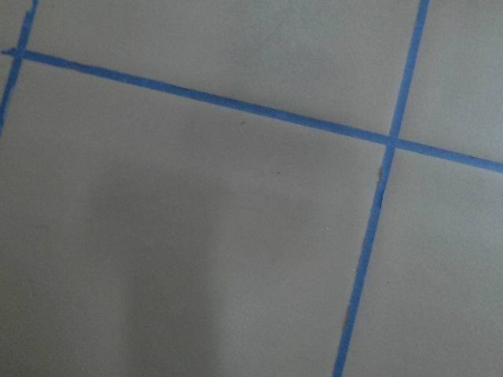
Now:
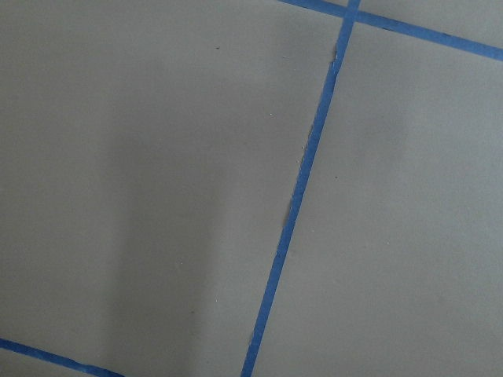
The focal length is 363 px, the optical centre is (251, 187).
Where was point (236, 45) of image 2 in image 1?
[295, 170]
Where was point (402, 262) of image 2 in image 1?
[449, 357]
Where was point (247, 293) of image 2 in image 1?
out of view
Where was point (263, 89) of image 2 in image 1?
[320, 207]
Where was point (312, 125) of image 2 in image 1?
[364, 237]
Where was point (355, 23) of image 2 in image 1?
[396, 149]
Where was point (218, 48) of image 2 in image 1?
[279, 172]
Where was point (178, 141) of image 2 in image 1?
[245, 256]
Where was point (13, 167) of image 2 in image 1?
[87, 286]
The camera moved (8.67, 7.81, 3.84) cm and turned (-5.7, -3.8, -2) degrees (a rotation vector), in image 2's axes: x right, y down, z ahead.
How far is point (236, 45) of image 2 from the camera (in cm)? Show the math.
In image 1: (295, 170)
Lens distortion: small
With the camera's turn undone = (295, 170) rotated by (5.7, 3.8, 2) degrees = (321, 135)
Parallax in y = 135 - 45 = 90 px
Pixels from centre = 135 - 187 = -52 px
Depth = (focal length · move down - pixels from centre · move ahead) / parallax = (363 · 7.81 - (-52) · 3.84) / 90 = (2835.03 - (-199.68)) / 90 = 3034.71 / 90 = 33.7 cm
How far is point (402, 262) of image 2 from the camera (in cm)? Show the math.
In image 1: (449, 357)
Lens distortion: small
With the camera's turn undone = (449, 357) rotated by (5.7, 3.8, 2) degrees = (467, 327)
Parallax in x = 467 - 402 = 65 px
Pixels from centre = 467 - 251 = 216 px
Depth = (focal length · move right - pixels from centre · move ahead) / parallax = (363 · 8.67 - 216 · 3.84) / 65 = (3147.21 - 829.44) / 65 = 2317.77 / 65 = 35.7 cm
